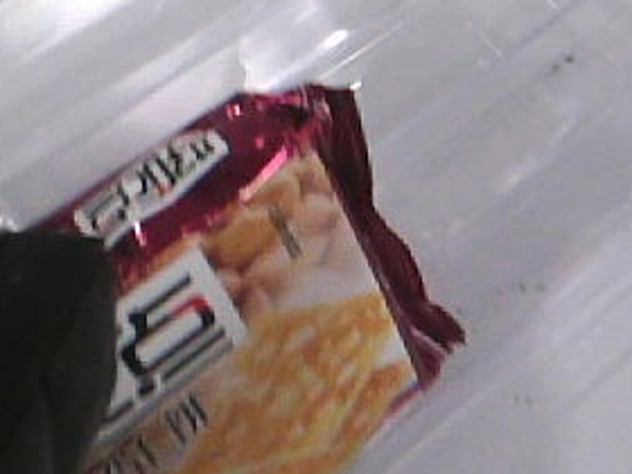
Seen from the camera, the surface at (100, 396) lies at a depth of 11.0 cm.
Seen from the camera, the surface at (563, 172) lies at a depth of 38.8 cm.
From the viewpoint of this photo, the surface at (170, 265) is 25.7 cm away.
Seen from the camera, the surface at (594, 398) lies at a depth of 35.6 cm.
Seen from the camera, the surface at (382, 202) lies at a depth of 39.2 cm.
